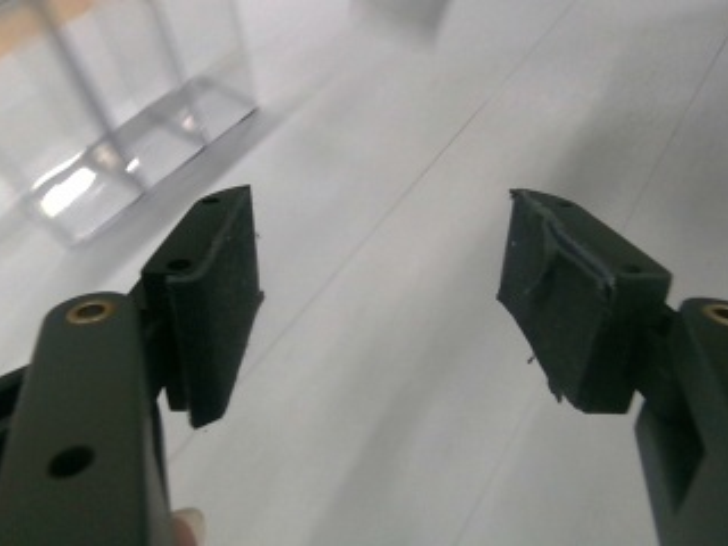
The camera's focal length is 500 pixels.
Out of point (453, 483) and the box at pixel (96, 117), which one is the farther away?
The box at pixel (96, 117)

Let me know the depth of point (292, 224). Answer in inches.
9.1 in

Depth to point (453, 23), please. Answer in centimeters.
32.6 cm

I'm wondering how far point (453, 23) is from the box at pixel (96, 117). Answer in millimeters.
233 mm

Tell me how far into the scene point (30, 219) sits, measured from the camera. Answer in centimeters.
23.8 cm

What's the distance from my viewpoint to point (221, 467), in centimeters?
16.7 cm

